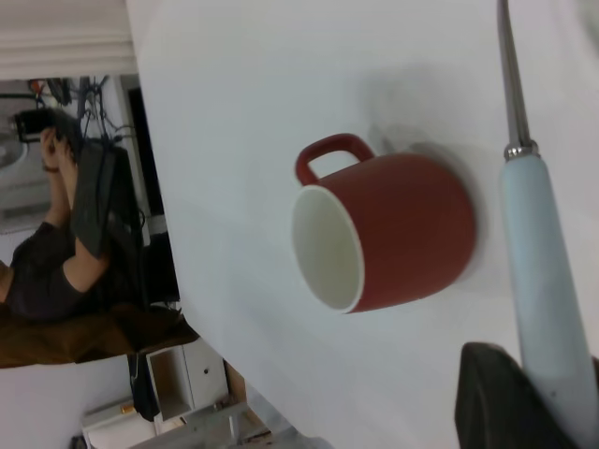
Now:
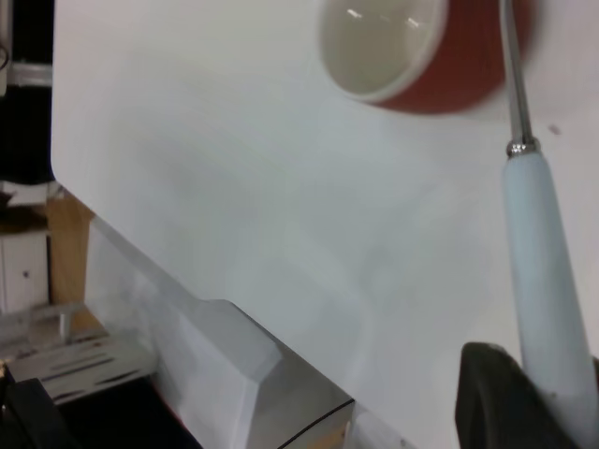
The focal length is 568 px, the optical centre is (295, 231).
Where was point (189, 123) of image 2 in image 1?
[264, 280]
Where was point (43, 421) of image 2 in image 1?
out of view
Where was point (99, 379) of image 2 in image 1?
out of view
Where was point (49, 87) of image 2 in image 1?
hidden
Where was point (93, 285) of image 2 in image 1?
[251, 387]
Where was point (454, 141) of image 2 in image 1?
[453, 309]
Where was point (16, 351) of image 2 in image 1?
out of view
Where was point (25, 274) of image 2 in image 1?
[206, 371]
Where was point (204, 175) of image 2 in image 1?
[283, 325]
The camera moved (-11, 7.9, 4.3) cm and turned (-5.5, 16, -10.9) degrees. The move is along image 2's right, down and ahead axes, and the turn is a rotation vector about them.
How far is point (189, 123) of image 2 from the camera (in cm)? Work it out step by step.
In image 1: (264, 280)
Lens distortion: small
Corrected for the turn = (264, 280) rotated by (5.5, -16, 10.9) degrees = (95, 204)
Shift in x = 95 - 189 = -94 px
Pixels from centre = 95 - 295 = -200 px
Depth = (focal length * move right - pixels from centre * move ahead) / shift = (568 * (-11) - (-200) * 4.3) / (-94) = (-6248 - (-860)) / (-94) = -5388 / (-94) = 57.3 cm
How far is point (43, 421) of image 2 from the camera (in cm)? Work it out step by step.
In image 1: out of view, so can't triangulate
Depth by eye: about 53.6 cm
